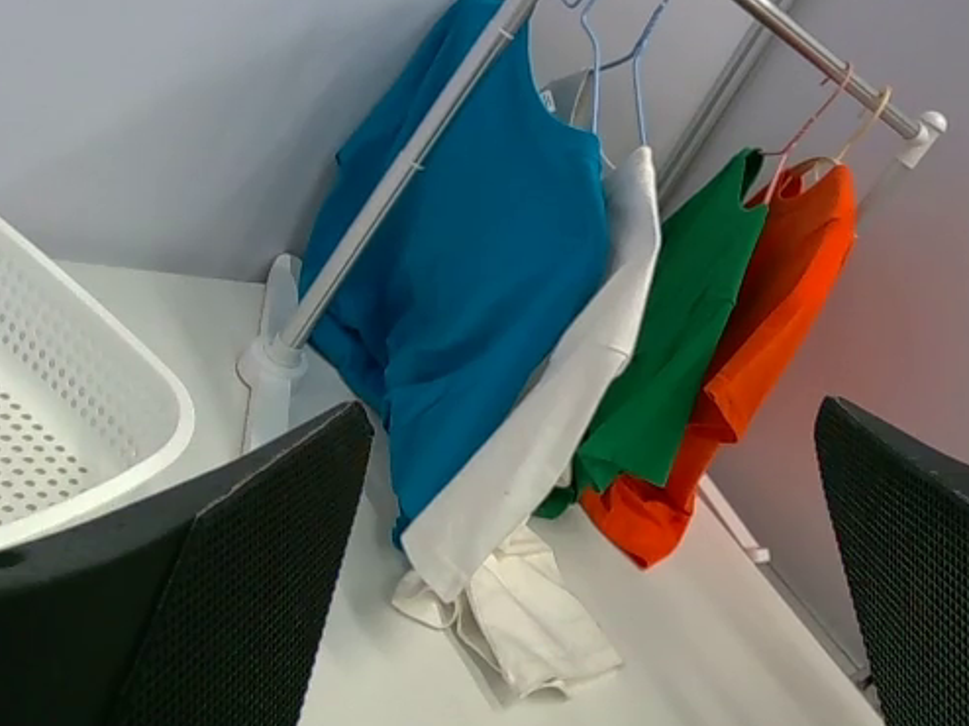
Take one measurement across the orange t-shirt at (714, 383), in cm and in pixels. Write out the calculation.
Physical size: about 44.1 cm
Edges: (615, 542), (849, 170)
Size in the image = sqrt((849 - 615)^2 + (542 - 170)^2) = 439 px
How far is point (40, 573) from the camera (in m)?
0.07
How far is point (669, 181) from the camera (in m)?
1.14
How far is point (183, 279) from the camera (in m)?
0.76
